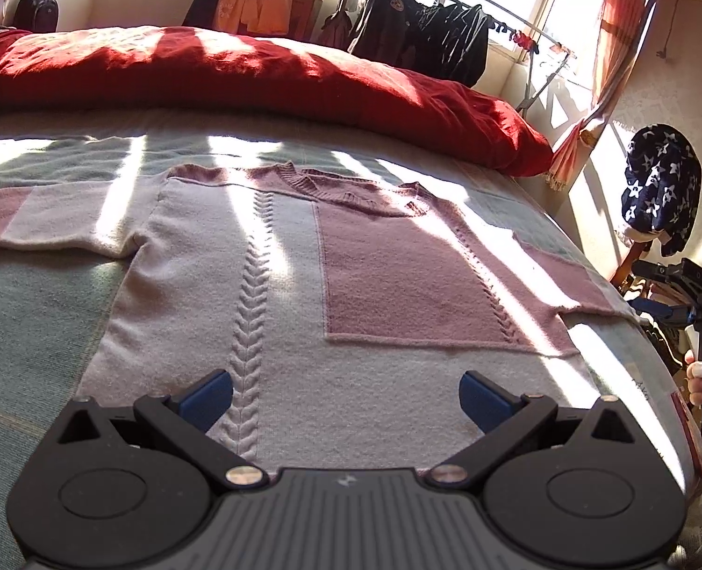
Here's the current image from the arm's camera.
extra camera distance the spot at pixel [562, 166] compared to the spot at pixel [615, 119] = 40.2 centimeters.
depth to the spot at pixel [626, 414] = 6.9 centimeters.
real distance the spot at pixel [325, 345] to the spot at pixel [615, 119] = 200.1 centimeters.
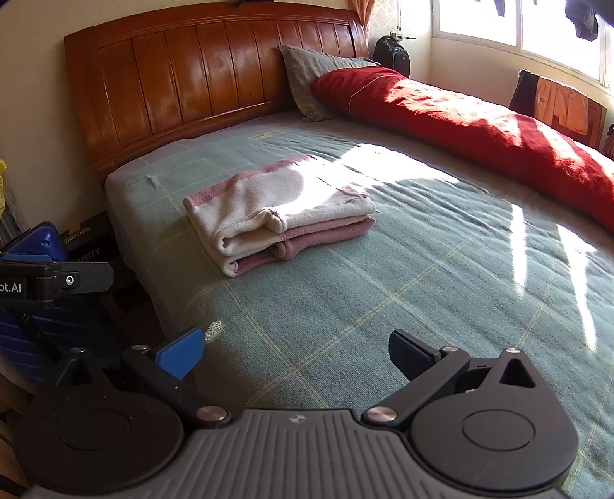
extra camera distance the spot at pixel [102, 112] compared to the spot at pixel [289, 419] = 64.0 centimeters.
depth to the spot at pixel [383, 283] = 34.4 centimeters.
real distance the spot at pixel [400, 200] to the spot at pixel [383, 283] = 23.1 centimeters.
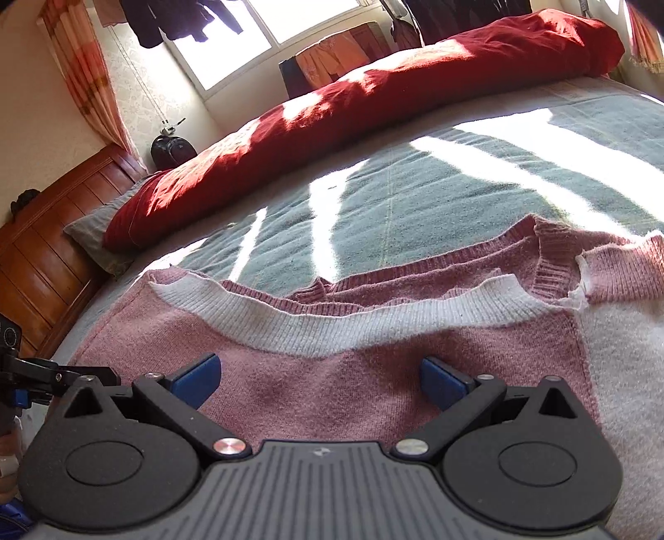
extra camera distance the spot at pixel [190, 82] compared to the spot at pixel [364, 185] = 166.3 centimeters.
depth to the spot at pixel [330, 36] = 128.5 centimeters.
real distance the spot at pixel [406, 378] to the spot at pixel [330, 36] = 181.1 centimeters.
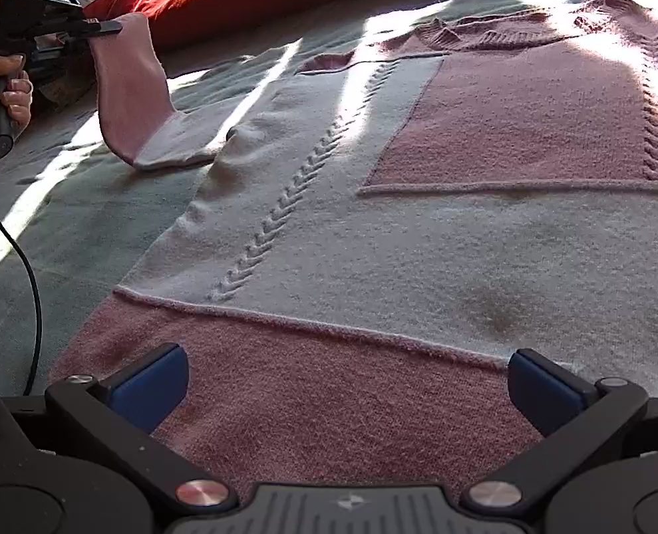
depth to the spot at pixel [573, 363] = 17.1 centimeters.
real distance the spot at pixel [494, 364] to the spot at pixel [573, 363] = 3.2 centimeters.
